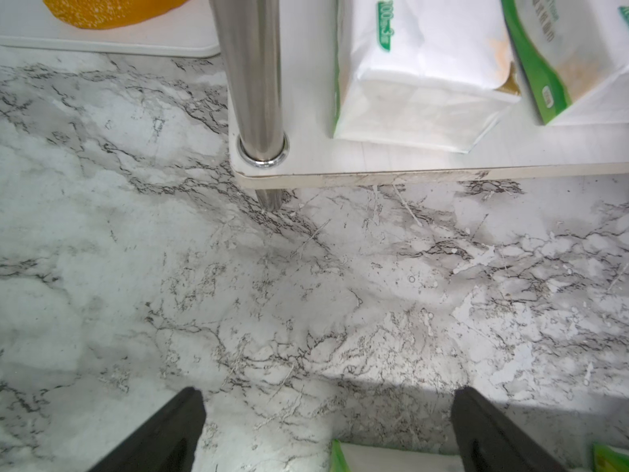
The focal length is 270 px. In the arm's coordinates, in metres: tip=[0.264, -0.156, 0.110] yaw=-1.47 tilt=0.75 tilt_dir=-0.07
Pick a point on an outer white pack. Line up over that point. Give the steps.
Outer white pack: pixel (429, 88)
Spot straight below the gripper: (299, 362)
Offset right in the picture ≈ 0.051 m
Offset up in the picture ≈ 0.127 m
Picture right, in the arm's axes = (cos(yaw), sin(yaw)) = (cos(-1.47), sin(-1.47)) = (0.101, -0.995)
Picture up, in the arm's axes = (-sin(yaw), cos(yaw)) = (0.995, 0.101)
Move = offset right * picture right + offset up * picture up = 0.051 * (0.101, -0.995) + 0.127 * (0.995, 0.101) = (0.132, -0.038) m
Target = tip + move = (0.264, -0.156) + (0.132, -0.038) = (0.396, -0.194) m
Distance to move = sqrt(0.132^2 + (-0.038)^2) = 0.137 m
Lined up to begin with (within 0.02 m)? 0.137 >= 0.02, so no
